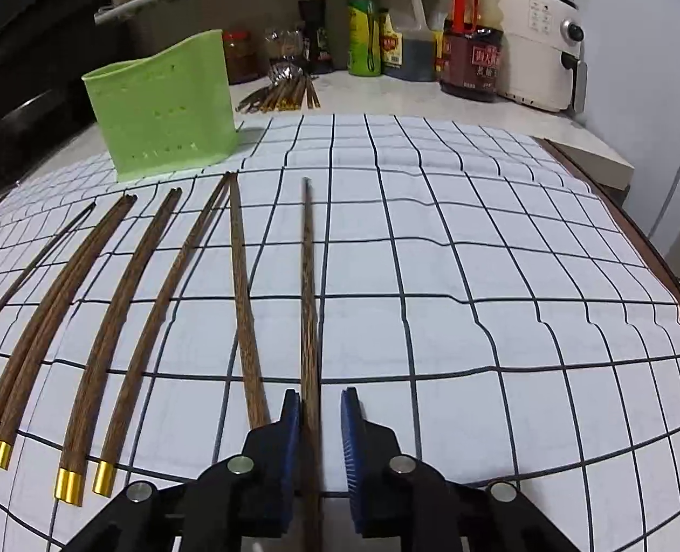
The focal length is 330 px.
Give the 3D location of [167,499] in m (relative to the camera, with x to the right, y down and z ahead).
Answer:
(-0.038, 0.048, 0.053)

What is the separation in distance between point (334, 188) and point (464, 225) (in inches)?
3.93

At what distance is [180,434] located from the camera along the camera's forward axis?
0.377ft

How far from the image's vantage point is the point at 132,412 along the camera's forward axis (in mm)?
121

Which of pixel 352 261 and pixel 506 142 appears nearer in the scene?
pixel 352 261

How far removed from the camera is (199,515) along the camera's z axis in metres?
0.047

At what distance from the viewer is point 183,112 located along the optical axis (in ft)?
0.858

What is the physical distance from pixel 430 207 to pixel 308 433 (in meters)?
0.176

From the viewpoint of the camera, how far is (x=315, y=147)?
1.022ft

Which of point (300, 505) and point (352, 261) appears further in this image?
point (352, 261)

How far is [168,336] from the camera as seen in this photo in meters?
0.151

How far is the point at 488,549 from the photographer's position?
0.142 ft

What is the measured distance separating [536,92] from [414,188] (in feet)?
1.798

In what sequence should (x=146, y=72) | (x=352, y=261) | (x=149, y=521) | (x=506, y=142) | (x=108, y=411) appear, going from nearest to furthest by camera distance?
(x=149, y=521) → (x=108, y=411) → (x=352, y=261) → (x=146, y=72) → (x=506, y=142)

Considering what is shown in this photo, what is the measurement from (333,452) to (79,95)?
1.005m

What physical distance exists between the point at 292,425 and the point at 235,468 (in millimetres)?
27

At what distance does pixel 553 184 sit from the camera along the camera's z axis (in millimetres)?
276

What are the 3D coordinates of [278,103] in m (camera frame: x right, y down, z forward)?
(-0.088, -0.265, 0.450)

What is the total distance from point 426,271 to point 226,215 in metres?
0.144

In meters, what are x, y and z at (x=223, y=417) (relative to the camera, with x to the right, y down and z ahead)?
(-0.048, 0.057, 0.121)

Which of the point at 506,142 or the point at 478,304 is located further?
the point at 506,142

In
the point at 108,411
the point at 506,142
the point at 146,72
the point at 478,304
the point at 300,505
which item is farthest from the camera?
the point at 506,142

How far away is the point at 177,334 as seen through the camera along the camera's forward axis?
0.152 meters
